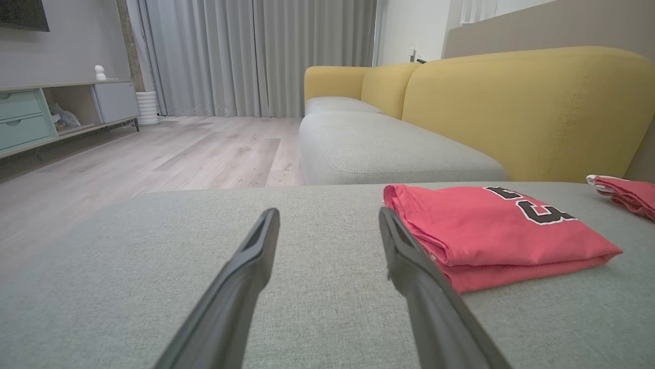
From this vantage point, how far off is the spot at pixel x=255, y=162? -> approx. 5.6 feet
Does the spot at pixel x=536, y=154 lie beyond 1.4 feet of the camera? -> yes
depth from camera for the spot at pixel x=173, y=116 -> approx. 11.1 feet
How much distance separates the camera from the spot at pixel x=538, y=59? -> approx. 2.3 feet
